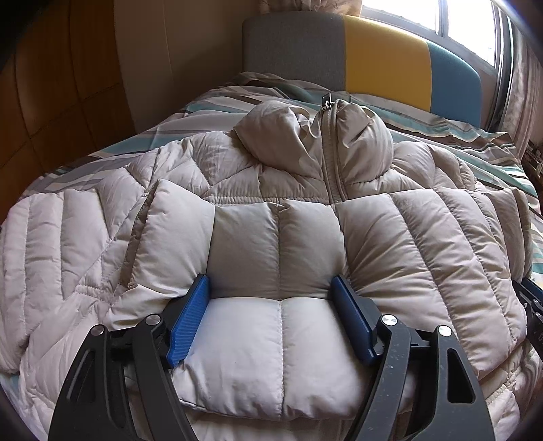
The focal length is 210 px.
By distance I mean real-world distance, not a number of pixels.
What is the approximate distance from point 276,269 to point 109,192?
0.147 meters

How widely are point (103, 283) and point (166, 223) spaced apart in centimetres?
5.3

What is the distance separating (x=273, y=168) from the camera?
160 mm

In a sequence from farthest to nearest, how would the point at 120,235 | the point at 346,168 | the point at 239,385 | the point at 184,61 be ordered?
the point at 184,61 → the point at 346,168 → the point at 120,235 → the point at 239,385

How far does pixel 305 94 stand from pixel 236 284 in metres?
0.665

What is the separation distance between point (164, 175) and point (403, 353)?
0.189 meters

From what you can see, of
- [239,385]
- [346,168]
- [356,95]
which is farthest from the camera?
[356,95]

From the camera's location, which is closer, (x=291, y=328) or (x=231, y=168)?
(x=291, y=328)

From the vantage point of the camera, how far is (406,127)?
556mm

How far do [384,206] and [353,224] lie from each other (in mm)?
32

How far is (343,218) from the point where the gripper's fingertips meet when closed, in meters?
0.062

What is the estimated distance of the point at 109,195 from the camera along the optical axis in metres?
0.131

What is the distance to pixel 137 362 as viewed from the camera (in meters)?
0.046

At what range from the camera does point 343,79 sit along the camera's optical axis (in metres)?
0.575

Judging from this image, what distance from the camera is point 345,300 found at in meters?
0.089

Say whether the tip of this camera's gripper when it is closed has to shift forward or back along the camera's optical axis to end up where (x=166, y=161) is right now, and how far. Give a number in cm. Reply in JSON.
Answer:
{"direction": "forward", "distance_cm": 3.3}

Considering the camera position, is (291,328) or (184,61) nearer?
(291,328)

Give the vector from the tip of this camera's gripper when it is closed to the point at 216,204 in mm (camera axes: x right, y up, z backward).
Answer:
(-37, 49, -7)

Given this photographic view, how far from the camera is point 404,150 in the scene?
177 mm

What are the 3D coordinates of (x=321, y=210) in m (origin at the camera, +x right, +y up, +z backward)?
(0.031, 0.010, -0.128)

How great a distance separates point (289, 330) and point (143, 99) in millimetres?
1540

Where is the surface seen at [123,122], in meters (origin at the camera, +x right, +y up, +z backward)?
(-1.017, 0.708, -1.029)

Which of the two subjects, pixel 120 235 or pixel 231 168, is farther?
pixel 231 168

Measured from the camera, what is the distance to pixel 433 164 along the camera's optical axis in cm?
16.2

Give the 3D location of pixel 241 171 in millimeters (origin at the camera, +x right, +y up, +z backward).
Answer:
(-24, 42, -158)

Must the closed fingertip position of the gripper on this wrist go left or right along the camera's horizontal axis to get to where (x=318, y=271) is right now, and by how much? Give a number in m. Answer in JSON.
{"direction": "right", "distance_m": 0.025}

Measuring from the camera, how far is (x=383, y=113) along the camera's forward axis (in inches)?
22.12
